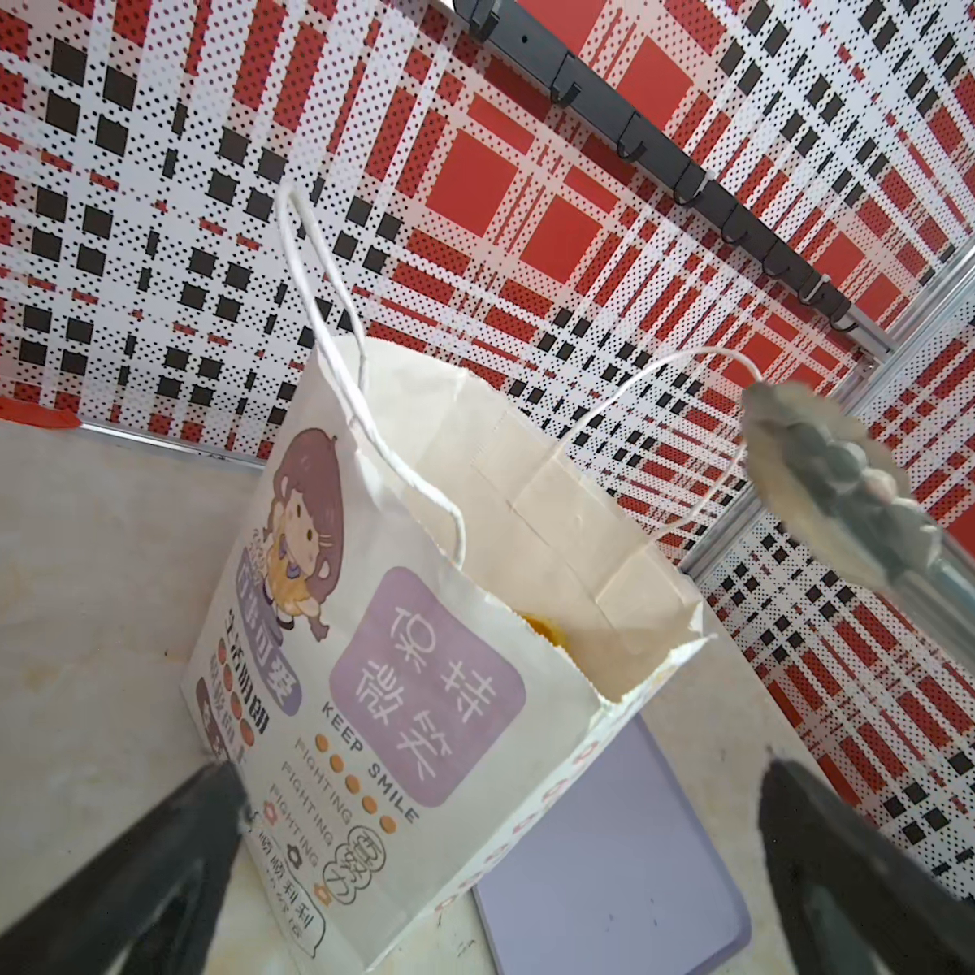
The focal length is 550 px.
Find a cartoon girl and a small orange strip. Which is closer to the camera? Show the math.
Cartoon girl: pixel (301, 539), depth ~ 25.9 cm
Small orange strip: pixel (30, 414), depth ~ 50.4 cm
Comparison: 25.9 < 50.4
Answer: cartoon girl
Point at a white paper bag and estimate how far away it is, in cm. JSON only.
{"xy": [404, 722], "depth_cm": 23.9}
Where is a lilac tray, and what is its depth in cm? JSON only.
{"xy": [615, 891], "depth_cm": 44.3}
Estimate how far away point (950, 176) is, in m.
0.684
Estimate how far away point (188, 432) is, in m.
0.607
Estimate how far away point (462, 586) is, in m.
0.203
